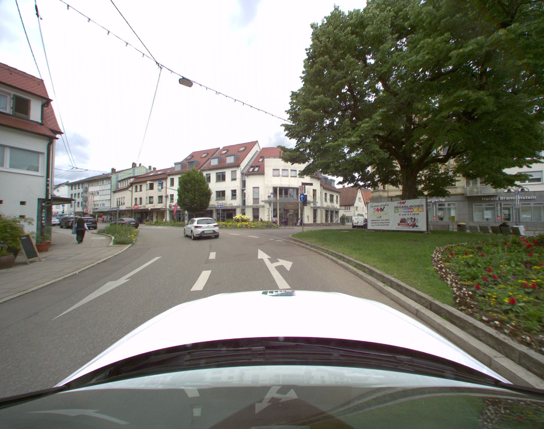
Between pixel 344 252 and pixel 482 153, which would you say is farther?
pixel 482 153

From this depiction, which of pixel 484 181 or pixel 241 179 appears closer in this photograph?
pixel 484 181

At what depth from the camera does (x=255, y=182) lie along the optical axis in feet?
108

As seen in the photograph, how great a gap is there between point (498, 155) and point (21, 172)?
69.5 feet

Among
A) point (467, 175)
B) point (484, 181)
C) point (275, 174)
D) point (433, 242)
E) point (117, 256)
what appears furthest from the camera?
point (275, 174)

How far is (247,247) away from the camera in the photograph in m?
9.58

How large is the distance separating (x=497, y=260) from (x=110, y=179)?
66.8m

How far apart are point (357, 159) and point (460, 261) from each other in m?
4.69

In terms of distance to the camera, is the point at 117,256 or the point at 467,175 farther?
the point at 467,175

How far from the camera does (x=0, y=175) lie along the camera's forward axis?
342 inches

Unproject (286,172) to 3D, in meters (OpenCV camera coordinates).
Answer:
(1.71, -6.47, 32.74)

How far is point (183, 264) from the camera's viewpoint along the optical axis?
263 inches

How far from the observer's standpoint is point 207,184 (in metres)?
31.7

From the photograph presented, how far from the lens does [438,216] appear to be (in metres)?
23.3

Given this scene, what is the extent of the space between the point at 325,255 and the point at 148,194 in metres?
45.6

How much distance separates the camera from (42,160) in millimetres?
9817

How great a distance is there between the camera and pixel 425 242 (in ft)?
25.9

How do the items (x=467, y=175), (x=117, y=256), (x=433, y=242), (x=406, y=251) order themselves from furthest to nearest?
1. (x=467, y=175)
2. (x=117, y=256)
3. (x=433, y=242)
4. (x=406, y=251)

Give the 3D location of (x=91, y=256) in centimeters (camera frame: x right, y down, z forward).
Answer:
(-773, 178, 854)

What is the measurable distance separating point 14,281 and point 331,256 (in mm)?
8772

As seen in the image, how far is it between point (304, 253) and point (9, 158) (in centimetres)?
1349

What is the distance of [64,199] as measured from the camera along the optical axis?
1052 cm

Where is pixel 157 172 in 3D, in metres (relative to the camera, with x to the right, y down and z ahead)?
(-26.87, -9.15, 46.19)
